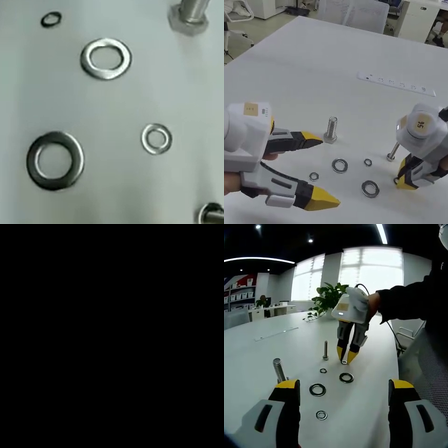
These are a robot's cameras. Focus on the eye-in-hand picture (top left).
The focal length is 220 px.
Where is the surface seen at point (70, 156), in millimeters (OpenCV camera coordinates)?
(-25, 26, 129)

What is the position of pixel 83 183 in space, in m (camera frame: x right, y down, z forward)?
(-0.017, 0.041, 0.124)

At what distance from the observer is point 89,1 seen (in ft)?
0.590

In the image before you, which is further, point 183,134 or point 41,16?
point 41,16

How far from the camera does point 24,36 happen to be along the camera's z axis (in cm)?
16.5

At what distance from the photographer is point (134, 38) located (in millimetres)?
164

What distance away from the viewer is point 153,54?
0.519ft

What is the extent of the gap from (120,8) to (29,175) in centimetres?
14.8

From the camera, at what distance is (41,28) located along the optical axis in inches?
6.61

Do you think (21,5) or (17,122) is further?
(21,5)

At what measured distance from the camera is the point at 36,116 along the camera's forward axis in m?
0.139

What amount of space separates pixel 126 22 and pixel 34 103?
0.312 feet

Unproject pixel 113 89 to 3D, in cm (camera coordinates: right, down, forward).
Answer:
(0.1, -1.5, 14.7)

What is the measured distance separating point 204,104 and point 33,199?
0.127m

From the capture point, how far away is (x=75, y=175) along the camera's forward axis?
12.4 cm

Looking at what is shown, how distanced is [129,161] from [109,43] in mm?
86

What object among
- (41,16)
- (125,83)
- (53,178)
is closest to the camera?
(53,178)

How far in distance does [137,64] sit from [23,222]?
0.418 ft

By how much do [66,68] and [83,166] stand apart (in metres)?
0.069

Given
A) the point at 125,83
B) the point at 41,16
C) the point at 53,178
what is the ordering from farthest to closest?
the point at 41,16 > the point at 125,83 > the point at 53,178

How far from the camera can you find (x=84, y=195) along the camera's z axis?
0.121 metres

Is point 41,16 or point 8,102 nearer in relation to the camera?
point 8,102

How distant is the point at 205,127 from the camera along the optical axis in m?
0.138
